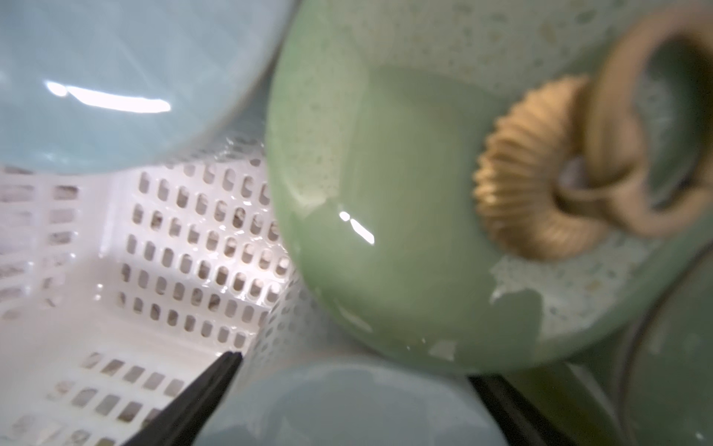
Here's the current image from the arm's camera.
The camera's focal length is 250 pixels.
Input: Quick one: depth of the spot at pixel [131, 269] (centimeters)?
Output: 13 centimeters, roughly.
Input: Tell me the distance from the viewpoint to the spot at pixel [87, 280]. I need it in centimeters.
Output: Roughly 12 centimeters.
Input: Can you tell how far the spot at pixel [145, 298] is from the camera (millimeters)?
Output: Looks like 134 millimeters.
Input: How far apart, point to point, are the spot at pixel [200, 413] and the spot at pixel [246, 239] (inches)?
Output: Around 3 inches.
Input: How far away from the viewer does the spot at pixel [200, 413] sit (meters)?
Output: The camera is 0.07 meters from the spot at pixel [200, 413].
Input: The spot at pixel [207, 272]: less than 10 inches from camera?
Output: Yes.
